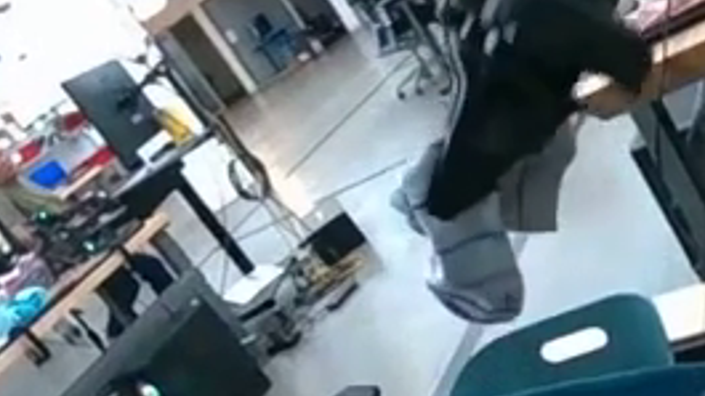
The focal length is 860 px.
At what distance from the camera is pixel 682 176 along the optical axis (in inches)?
66.89

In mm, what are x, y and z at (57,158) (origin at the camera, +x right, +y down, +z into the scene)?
(-1197, -151, 3784)

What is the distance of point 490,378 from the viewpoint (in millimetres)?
711

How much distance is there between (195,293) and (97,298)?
32.5 cm

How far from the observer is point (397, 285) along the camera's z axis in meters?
3.277

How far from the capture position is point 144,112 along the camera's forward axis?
11.801 ft

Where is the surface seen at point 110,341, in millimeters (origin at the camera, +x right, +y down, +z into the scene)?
(-791, 482, 2954)

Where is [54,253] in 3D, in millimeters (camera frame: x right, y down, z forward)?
(-1051, 210, 3253)

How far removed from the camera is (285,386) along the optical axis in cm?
309.4

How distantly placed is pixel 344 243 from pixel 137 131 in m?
0.920

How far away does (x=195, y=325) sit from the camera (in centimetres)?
300.8

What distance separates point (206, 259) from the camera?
360.3 cm

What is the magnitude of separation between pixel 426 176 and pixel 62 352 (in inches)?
106.57

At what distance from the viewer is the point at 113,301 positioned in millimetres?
3131

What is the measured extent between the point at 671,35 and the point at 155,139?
7.974 ft

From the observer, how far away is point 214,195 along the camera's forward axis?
378.4 cm

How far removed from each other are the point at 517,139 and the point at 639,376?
110 millimetres
